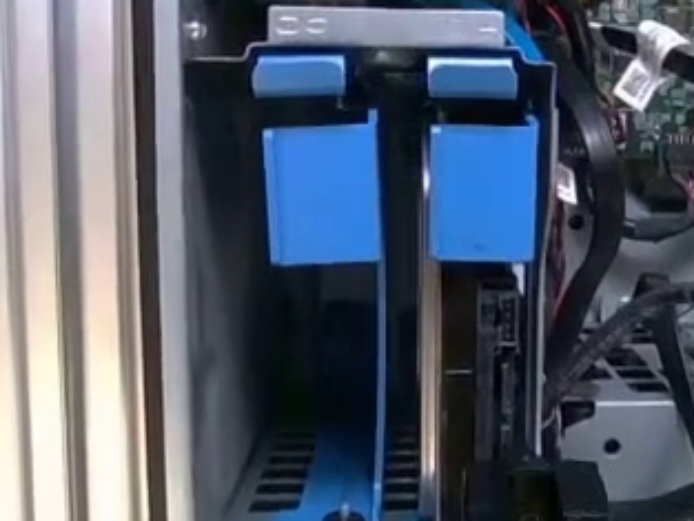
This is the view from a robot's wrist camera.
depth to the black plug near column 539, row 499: 6.0 inches.
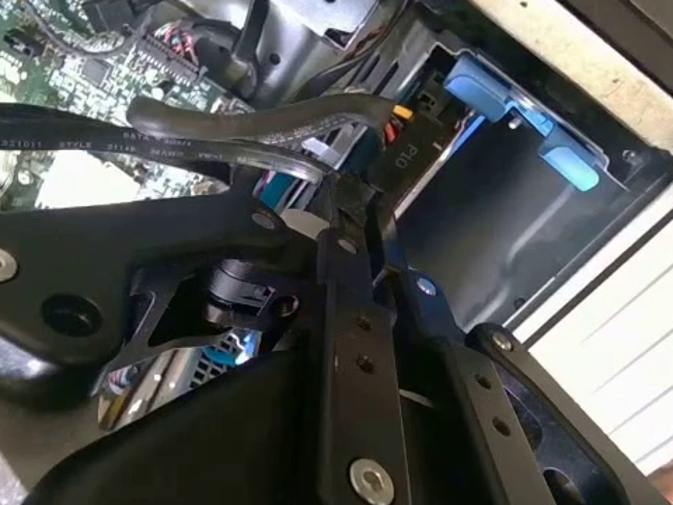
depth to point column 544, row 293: 6.3 inches.
